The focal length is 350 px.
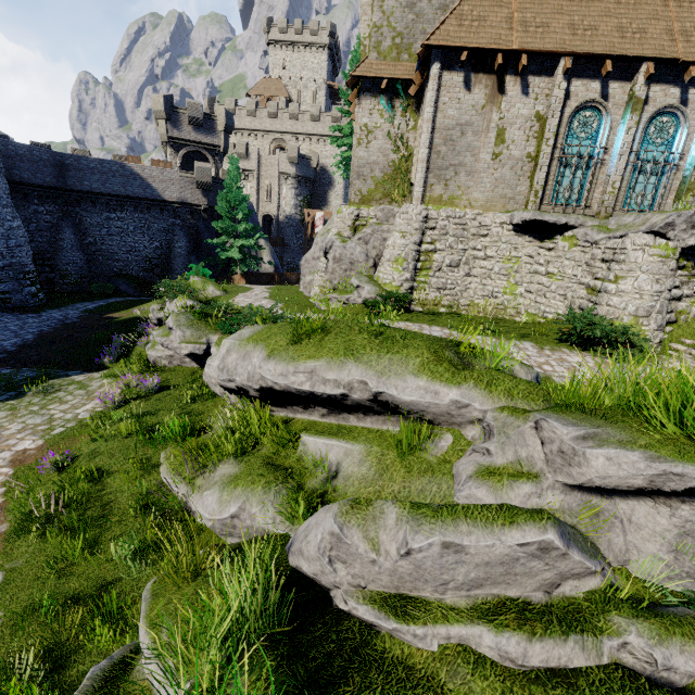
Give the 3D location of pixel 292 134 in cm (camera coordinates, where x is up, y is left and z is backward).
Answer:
(3036, 780, -4944)

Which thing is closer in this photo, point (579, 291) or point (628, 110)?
point (579, 291)

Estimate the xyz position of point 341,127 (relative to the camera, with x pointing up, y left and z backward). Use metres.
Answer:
(16.98, 0.46, -26.83)

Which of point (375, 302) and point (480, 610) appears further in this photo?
point (375, 302)

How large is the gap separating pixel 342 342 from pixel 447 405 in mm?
2327

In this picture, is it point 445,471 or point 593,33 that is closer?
point 445,471

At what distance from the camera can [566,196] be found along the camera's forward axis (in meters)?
14.6

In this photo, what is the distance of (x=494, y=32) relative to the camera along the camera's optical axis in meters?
13.4

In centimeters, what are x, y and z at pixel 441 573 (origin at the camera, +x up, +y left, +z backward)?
(-192, -80, -295)

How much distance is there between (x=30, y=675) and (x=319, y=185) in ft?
180

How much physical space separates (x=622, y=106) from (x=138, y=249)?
3432cm

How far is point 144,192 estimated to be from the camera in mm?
29641

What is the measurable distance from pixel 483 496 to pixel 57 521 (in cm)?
740

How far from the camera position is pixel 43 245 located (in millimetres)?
27156

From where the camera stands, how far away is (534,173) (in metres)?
14.5

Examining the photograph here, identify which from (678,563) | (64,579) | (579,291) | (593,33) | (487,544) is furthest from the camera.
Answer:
(593,33)

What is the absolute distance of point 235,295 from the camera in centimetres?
1962

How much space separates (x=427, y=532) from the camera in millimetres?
2838

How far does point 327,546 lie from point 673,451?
343 cm

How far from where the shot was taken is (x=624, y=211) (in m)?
15.0

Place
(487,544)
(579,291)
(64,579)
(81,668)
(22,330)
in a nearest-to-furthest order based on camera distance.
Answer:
1. (487,544)
2. (81,668)
3. (64,579)
4. (579,291)
5. (22,330)

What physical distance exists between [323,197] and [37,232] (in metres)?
35.0

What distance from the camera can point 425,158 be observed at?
14.7 meters
